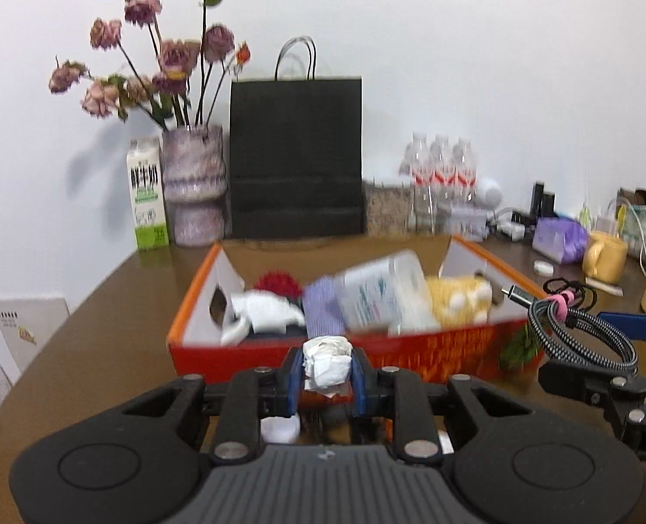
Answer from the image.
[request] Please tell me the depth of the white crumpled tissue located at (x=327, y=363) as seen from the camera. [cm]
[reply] 12.4 centimeters
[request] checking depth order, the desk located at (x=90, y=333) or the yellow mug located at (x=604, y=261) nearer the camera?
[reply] The desk
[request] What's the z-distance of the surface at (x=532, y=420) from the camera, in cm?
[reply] 5.9 centimeters
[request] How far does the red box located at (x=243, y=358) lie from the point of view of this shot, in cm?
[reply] 20.6 centimeters
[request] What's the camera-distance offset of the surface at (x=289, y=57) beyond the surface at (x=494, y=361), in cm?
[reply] 37.9 centimeters
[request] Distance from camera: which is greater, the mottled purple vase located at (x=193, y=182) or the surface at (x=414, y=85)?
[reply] The surface at (x=414, y=85)
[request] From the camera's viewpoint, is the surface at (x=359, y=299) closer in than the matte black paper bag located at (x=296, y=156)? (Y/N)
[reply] Y
